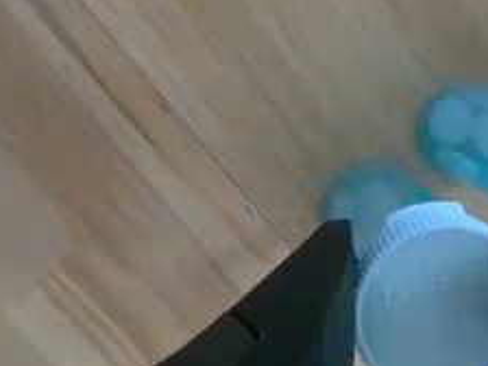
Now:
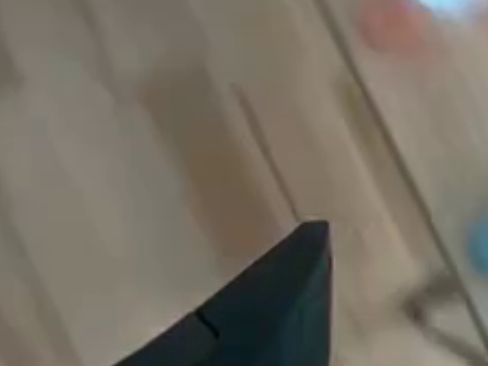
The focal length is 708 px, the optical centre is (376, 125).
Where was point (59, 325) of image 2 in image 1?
out of view
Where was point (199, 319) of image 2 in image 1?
on the gripper
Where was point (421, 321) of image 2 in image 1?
hidden
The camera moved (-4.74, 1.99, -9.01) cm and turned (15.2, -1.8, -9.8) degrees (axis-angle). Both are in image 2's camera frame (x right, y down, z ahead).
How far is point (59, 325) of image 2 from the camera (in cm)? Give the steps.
Match in image 1: out of view, so can't triangulate
Depth: about 33.9 cm
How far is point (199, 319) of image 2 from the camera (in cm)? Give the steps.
Match in image 1: it moves with the camera, so can't triangulate
Depth: about 7.3 cm
